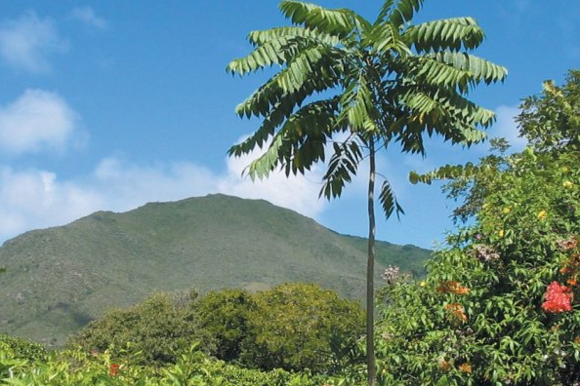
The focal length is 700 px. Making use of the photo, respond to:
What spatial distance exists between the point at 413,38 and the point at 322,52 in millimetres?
1468

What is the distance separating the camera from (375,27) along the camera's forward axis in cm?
1048

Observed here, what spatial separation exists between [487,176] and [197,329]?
27.3 metres

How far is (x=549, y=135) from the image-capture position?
601 inches

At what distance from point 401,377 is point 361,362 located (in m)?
1.52

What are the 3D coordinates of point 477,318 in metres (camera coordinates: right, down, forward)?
(1.99, 1.33, 7.51)

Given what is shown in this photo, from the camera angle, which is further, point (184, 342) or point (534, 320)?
point (534, 320)

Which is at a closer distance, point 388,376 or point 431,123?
point 388,376

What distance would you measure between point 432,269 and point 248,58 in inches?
177

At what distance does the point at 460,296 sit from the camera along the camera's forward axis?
773 centimetres

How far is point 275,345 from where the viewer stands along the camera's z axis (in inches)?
1423

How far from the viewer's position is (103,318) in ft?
117

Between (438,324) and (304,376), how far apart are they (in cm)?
317

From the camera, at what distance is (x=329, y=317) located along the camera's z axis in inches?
1471

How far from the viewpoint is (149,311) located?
3465cm

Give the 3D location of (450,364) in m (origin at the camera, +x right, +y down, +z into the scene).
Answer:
(1.68, 1.79, 7.41)

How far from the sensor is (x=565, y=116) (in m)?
15.3

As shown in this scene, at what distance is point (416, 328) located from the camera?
317 inches

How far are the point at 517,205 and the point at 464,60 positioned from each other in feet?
12.1

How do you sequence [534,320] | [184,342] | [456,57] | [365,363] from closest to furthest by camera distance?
1. [184,342]
2. [534,320]
3. [365,363]
4. [456,57]

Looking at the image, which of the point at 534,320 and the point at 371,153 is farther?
the point at 371,153

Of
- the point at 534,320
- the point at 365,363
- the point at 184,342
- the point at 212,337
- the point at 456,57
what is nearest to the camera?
the point at 184,342

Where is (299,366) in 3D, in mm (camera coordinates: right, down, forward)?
(465, 8892, 35918)
